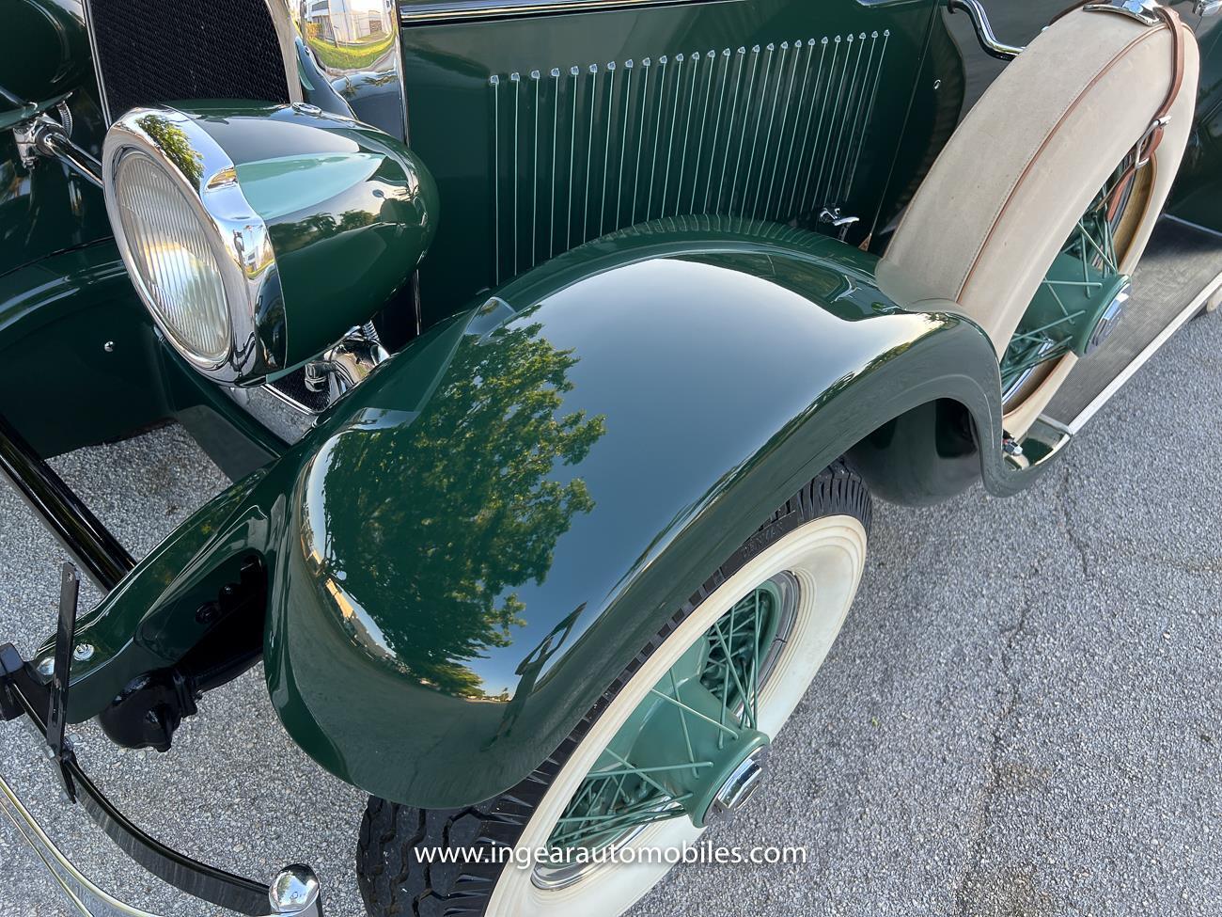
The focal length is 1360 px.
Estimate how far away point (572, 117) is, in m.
1.657
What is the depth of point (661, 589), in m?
1.248
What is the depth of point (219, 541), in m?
1.409
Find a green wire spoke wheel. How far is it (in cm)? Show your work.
Location: (685, 735)
Endpoints: (556, 884), (798, 586)
Size in pixels = √((798 - 556)² + (884 - 586)²) = 384 px
Actual size ≈ 45.4 cm
Distance from the camera = focal length · actual size / size in pixels = 1360 · 45.4 / 384 = 160.8 cm
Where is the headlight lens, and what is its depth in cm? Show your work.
Location: (172, 257)
Endpoints: (129, 151), (216, 362)
Size in pixels = √((216 - 129)² + (362 - 151)²) = 228 px
Actual size ≈ 22.5 cm
Distance from the camera = focal length · actual size / size in pixels = 1360 · 22.5 / 228 = 134.2 cm
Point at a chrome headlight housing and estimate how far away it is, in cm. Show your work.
Location: (261, 228)
Endpoints: (110, 215), (428, 243)
Size in pixels = √((428 - 110)² + (243 - 215)²) = 319 px
Actual size ≈ 31.0 cm
Distance from the camera = focal length · actual size / size in pixels = 1360 · 31.0 / 319 = 132.2 cm
